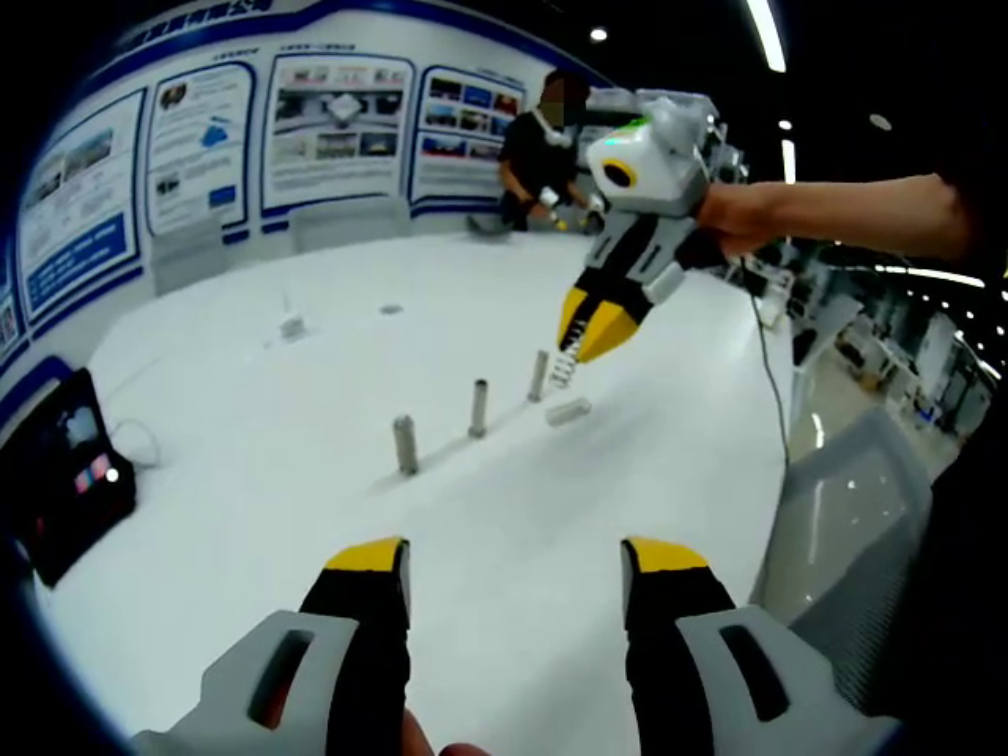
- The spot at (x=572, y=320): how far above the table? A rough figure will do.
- The spot at (x=572, y=320) is 5 inches above the table.
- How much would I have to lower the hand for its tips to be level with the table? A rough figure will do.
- The fingertips are 4 inches off the table.
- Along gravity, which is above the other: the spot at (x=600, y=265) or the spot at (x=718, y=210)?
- The one that's higher is the spot at (x=718, y=210).
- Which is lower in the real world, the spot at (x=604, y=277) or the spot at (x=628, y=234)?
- Of the spot at (x=604, y=277) and the spot at (x=628, y=234), the spot at (x=604, y=277) is lower.
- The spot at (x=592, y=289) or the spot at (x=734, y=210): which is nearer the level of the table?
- The one that's lower is the spot at (x=592, y=289).
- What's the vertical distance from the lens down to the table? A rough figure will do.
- The camera is 9 inches above the table.
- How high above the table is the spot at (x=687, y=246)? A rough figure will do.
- Measured up from the table, the spot at (x=687, y=246) is at 8 inches.
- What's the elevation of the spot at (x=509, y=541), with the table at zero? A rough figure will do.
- The spot at (x=509, y=541) is 0 inches above the table.
